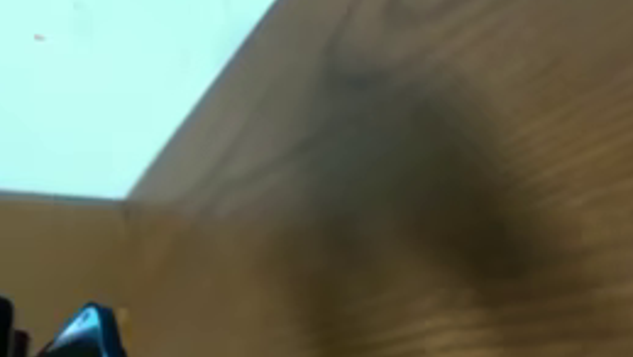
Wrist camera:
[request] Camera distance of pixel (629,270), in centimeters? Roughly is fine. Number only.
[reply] 31
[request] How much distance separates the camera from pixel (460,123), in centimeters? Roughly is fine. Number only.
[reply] 41
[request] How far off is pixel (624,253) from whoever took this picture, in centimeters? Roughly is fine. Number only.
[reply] 32
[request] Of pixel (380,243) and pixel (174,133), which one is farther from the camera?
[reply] pixel (174,133)
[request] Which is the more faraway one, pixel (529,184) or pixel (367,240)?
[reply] pixel (367,240)
